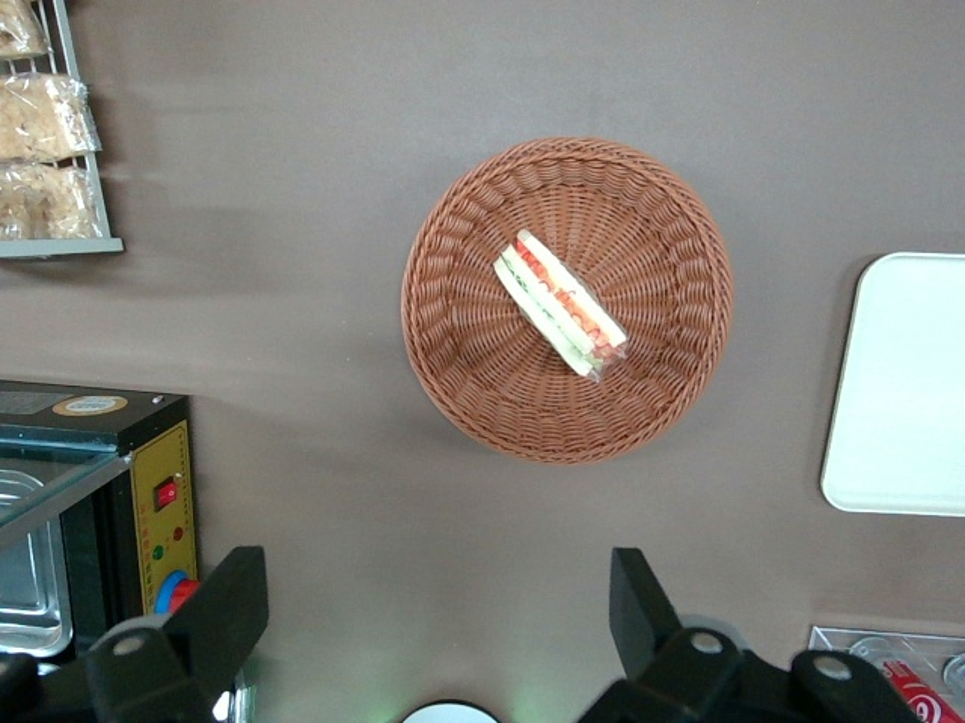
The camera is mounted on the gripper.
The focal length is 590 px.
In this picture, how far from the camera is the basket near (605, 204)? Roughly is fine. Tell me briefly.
Depth: 54 centimeters.
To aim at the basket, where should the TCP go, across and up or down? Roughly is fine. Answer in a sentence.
Move the gripper 12 centimeters right and 14 centimeters up.
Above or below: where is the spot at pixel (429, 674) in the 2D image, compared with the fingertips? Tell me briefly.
The spot at pixel (429, 674) appears below the fingertips in the 2D image.
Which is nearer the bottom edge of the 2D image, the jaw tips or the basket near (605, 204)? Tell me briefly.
The jaw tips are nearer the bottom of the 2D image than the basket near (605, 204).
